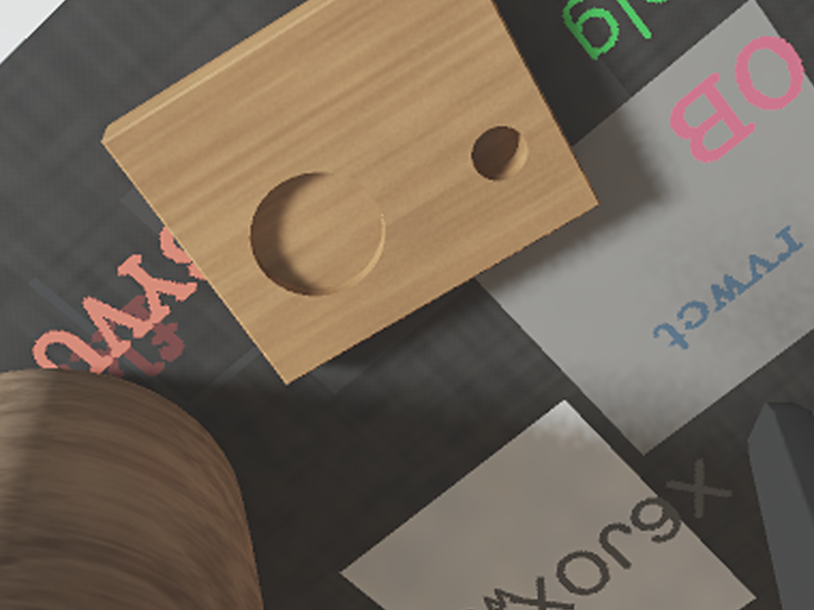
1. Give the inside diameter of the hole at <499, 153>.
0.4 inches
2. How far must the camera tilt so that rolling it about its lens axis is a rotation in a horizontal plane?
28 deg
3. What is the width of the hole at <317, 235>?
0.9 inches
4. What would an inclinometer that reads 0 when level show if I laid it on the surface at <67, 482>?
85 deg
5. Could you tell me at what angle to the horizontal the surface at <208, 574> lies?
86 deg
